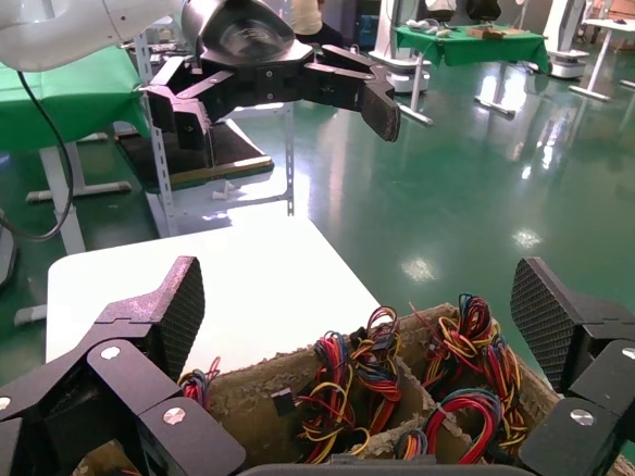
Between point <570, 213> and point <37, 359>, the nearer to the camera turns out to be point <37, 359>.
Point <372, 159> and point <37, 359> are 198 centimetres apart.
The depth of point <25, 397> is 9 centimetres.
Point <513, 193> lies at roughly 246 centimetres from the camera.
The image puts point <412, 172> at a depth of 267 centimetres.
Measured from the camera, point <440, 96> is 384 centimetres away.
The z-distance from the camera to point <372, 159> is 282 centimetres.
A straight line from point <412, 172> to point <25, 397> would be 268 centimetres long.
